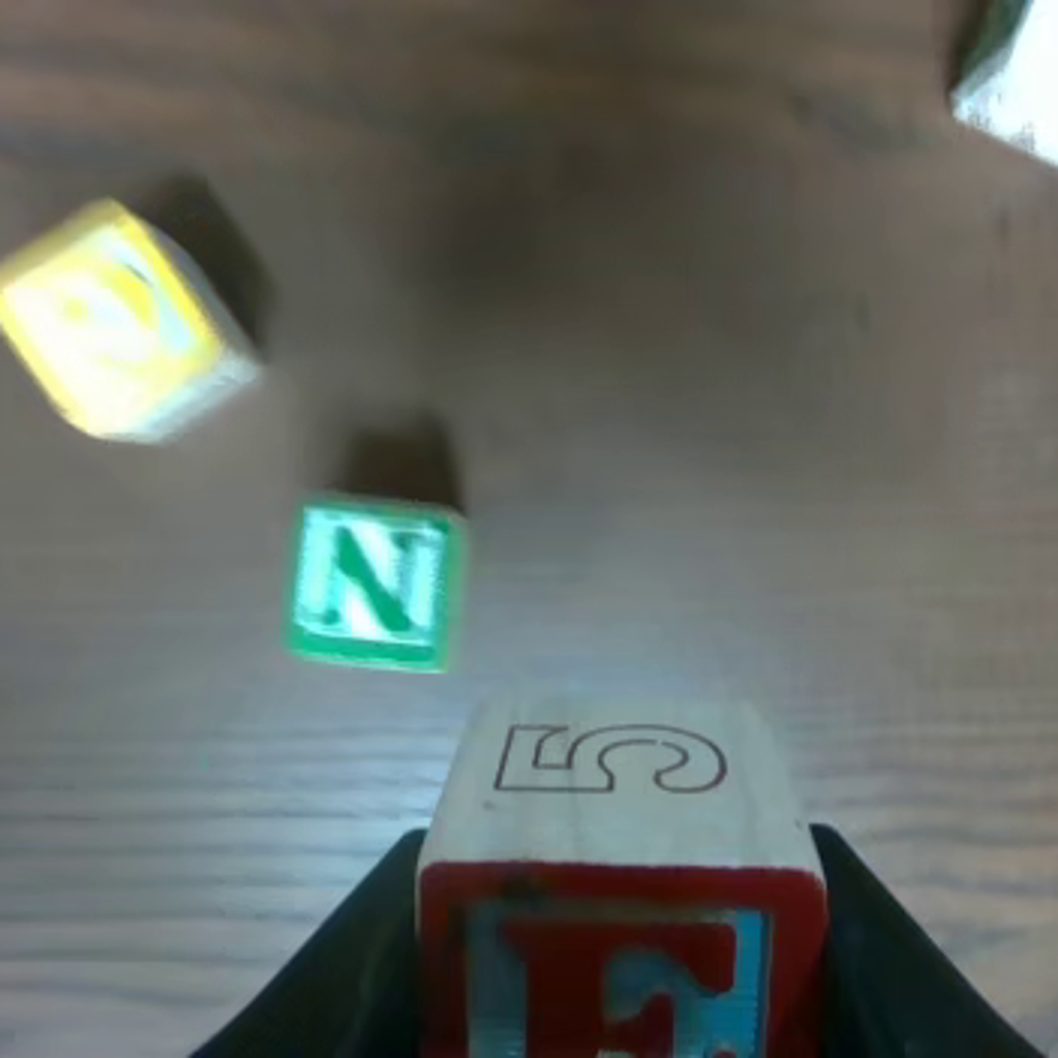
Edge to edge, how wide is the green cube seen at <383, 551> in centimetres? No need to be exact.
3

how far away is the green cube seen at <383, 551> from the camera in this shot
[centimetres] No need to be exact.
18

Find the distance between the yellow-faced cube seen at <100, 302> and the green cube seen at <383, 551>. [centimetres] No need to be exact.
7

